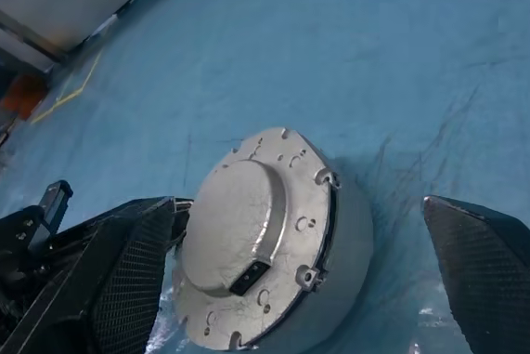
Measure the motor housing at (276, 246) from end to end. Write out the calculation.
Physical size ≈ 8.8 cm
Endpoints: (243, 350), (310, 141)
Size in the image = √((310 - 243)² + (350 - 141)²) = 219 px
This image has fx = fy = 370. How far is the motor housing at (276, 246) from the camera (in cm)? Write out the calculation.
Depth = focal length × physical size / size in the image = 370 × 8.8 / 219 = 14.9 cm
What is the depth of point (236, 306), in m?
0.148
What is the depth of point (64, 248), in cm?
18.3
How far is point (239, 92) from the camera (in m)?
0.305
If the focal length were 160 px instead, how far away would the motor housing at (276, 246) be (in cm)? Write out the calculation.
Depth = focal length × physical size / size in the image = 160 × 8.8 / 219 = 6.4 cm
